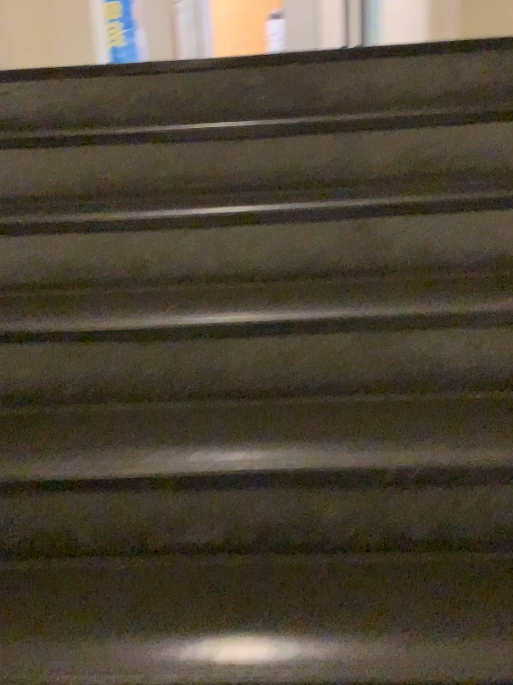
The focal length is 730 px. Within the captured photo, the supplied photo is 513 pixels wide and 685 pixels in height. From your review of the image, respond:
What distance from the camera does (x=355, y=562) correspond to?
3.88 feet

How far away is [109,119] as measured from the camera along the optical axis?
80.5 inches

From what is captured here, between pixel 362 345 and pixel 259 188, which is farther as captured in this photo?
pixel 259 188

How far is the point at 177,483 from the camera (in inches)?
47.7

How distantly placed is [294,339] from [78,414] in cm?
44

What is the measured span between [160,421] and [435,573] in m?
0.55

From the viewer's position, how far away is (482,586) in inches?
43.8

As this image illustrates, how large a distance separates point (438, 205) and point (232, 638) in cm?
105

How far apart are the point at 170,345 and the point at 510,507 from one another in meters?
0.67

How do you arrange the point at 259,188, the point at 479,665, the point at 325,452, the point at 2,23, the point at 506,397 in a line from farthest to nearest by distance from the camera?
the point at 2,23, the point at 259,188, the point at 506,397, the point at 325,452, the point at 479,665

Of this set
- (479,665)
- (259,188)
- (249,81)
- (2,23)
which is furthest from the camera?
(2,23)

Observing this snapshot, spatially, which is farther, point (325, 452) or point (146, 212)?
point (146, 212)

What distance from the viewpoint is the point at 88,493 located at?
123 centimetres

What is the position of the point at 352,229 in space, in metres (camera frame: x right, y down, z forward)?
(0.21, -0.25, 1.59)

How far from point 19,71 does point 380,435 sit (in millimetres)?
1544

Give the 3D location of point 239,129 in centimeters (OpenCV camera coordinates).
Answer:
(-4, -53, 181)

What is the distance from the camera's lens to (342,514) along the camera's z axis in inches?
46.8

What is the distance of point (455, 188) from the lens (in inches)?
69.2

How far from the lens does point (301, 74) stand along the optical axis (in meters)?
2.00

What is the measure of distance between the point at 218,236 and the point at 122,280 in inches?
9.6

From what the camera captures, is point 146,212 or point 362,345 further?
point 146,212

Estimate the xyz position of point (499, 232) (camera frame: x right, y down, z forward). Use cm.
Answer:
(52, -23, 156)

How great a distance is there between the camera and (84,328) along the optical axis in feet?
4.64
